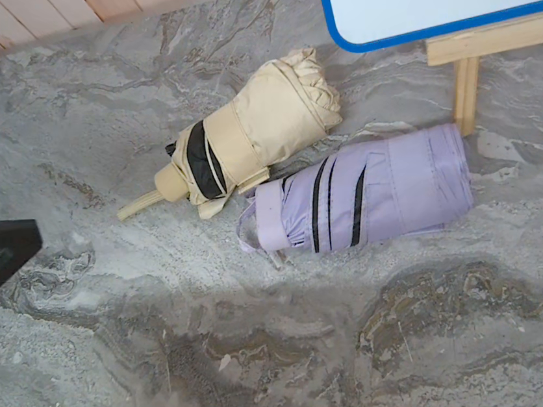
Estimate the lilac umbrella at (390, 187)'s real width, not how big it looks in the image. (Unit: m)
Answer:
about 0.067 m
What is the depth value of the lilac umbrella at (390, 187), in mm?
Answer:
about 299 mm
